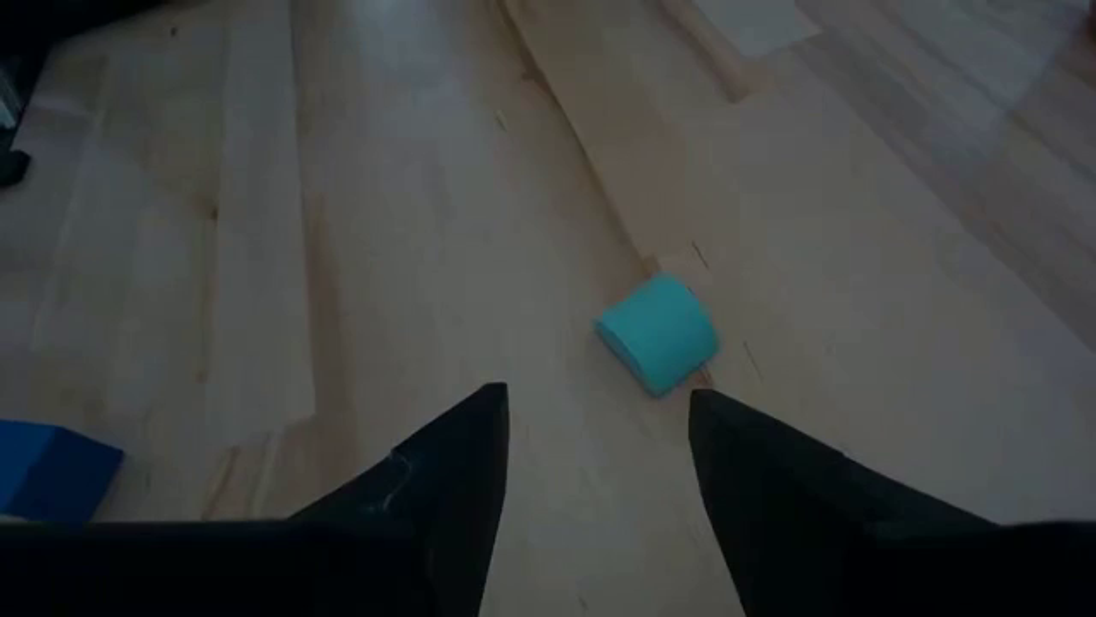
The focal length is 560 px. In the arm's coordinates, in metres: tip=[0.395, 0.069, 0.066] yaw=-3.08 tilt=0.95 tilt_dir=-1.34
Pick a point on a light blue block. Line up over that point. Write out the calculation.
Light blue block: at (660, 335)
Spot straight below the gripper: (644, 505)
Gap right in the image ≈ 0.010 m
Gap up in the image ≈ 0.051 m
Image right, in the arm's axes = (cos(yaw), sin(yaw)) = (cos(-3.08), sin(-3.08)) = (-0.998, -0.062)
Image up, in the arm's axes = (-sin(yaw), cos(yaw)) = (0.062, -0.998)
Move = gap right × image right + gap up × image up = 0.010 × (-0.998, -0.062) + 0.051 × (0.062, -0.998) = (-0.007, -0.052) m
Goal = tip + move = (0.395, 0.069) + (-0.007, -0.052) = (0.388, 0.017) m
Length of the move = √((-0.007)² + (-0.052)²) = 0.052 m
Already lined up (within 0.02 m)? 0.052 ≥ 0.02, so no
